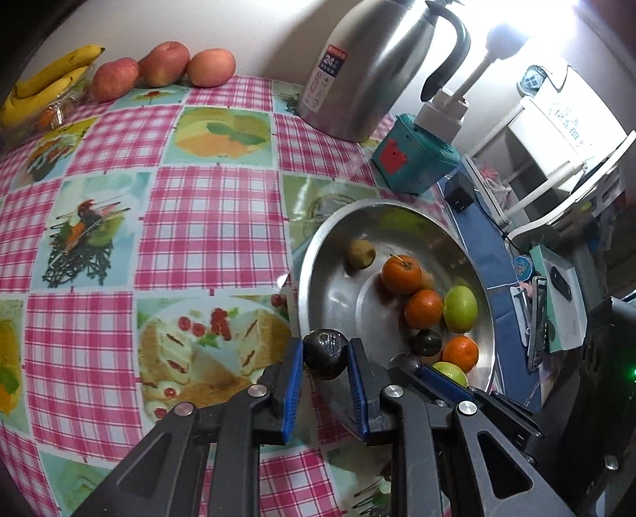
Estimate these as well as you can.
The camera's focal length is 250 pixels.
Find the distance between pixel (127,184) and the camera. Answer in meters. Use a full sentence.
In this image, the depth of pixel (127,184) is roughly 0.153 m.
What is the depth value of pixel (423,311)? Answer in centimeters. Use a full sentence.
The estimated depth of pixel (423,311) from the camera is 19.0 cm.
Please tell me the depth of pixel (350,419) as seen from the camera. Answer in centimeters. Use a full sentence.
The range from the camera to pixel (350,419) is 13.0 cm.
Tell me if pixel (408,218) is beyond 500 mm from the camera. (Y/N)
N
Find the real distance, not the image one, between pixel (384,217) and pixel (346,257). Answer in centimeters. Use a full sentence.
The estimated distance from pixel (346,257) to pixel (384,217) is 5.8 cm.
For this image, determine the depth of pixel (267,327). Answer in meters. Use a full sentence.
The range from the camera to pixel (267,327) is 0.165 m.
